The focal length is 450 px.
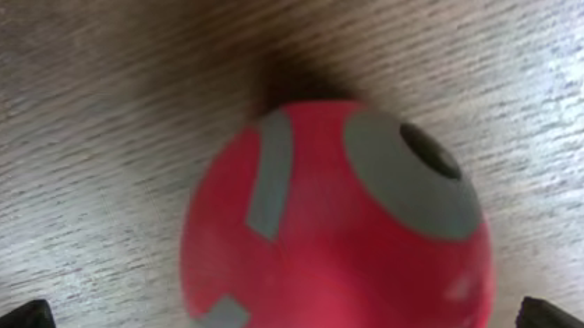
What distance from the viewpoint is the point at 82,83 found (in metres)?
0.103

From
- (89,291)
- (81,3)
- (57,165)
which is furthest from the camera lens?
(89,291)

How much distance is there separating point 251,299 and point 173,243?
0.070m

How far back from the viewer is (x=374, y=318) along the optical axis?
0.206ft

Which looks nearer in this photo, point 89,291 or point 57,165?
point 57,165

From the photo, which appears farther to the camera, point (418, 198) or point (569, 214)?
point (569, 214)

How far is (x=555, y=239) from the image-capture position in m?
0.127

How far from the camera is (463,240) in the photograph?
0.223 feet

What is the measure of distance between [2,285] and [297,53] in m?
0.118

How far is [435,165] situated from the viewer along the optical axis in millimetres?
72

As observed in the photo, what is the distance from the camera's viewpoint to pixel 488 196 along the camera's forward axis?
0.393 feet

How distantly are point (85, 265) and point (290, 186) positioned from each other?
0.312 feet

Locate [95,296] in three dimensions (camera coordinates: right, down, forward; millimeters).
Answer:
(-62, 42, 141)

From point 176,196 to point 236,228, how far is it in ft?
0.187

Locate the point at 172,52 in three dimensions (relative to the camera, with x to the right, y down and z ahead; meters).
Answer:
(-0.027, -0.025, 0.100)

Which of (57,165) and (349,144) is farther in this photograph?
(57,165)

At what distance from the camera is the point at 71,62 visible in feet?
0.330

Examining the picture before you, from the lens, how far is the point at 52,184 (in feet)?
0.388

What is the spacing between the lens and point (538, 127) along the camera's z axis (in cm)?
10.9

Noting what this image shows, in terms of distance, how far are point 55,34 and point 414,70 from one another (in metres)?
0.080

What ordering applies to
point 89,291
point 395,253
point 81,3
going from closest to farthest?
1. point 395,253
2. point 81,3
3. point 89,291

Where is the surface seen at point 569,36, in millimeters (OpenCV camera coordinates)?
(59, -27, 98)

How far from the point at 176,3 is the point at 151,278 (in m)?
0.083
